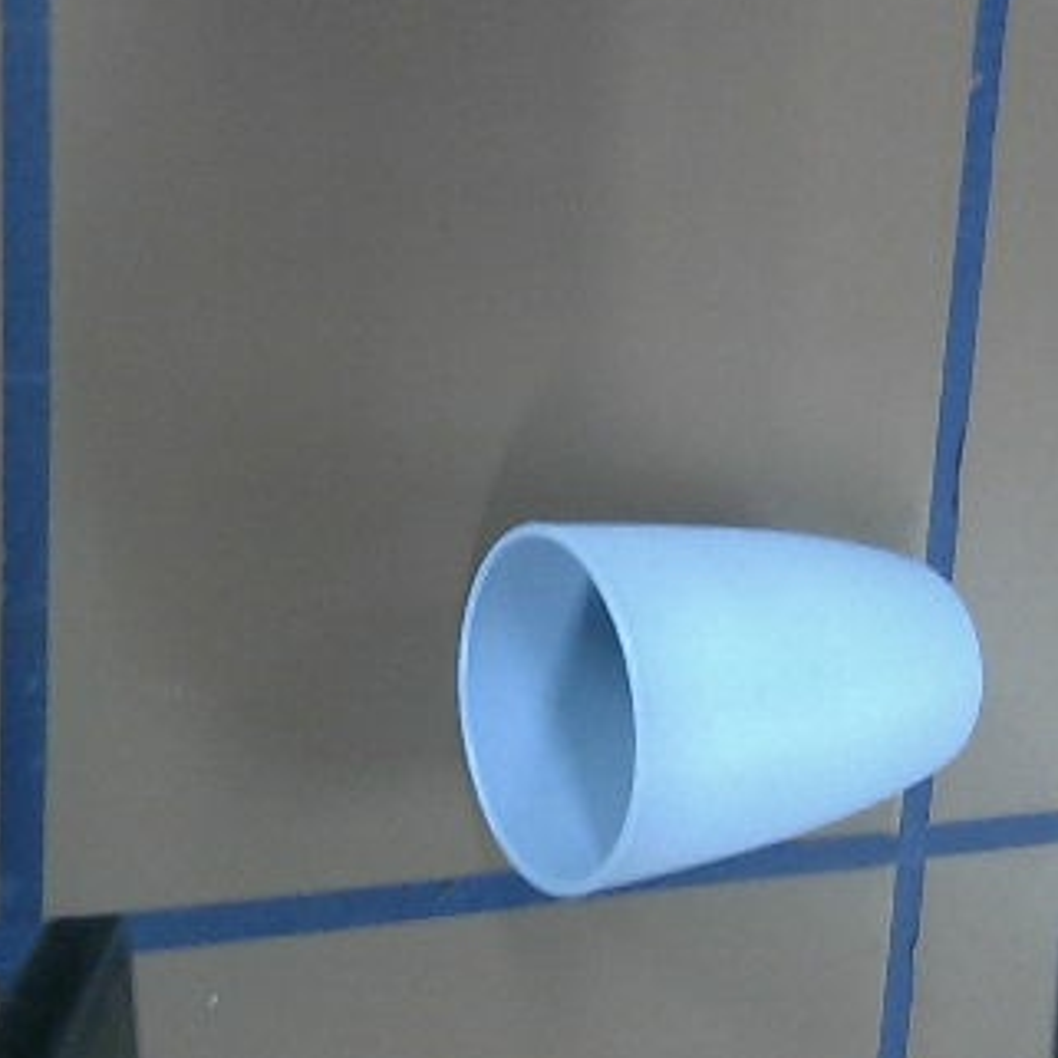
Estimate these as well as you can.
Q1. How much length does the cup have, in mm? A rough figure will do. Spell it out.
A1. one hundred sixteen millimetres

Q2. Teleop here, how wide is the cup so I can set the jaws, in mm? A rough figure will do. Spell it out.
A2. sixty-eight millimetres

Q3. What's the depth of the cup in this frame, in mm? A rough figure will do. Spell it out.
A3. two hundred eighty-six millimetres

